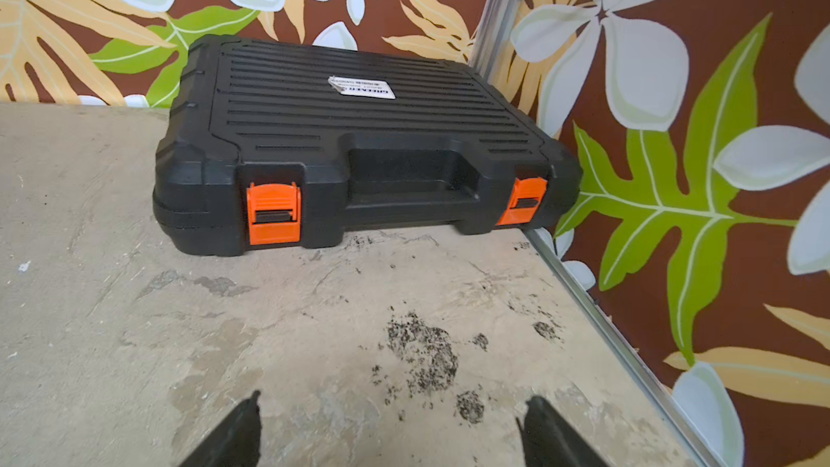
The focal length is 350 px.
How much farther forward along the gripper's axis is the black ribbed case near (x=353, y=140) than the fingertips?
approximately 21.8 centimeters
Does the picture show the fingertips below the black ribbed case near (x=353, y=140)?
yes
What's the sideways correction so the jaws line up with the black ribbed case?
3.2 centimeters left
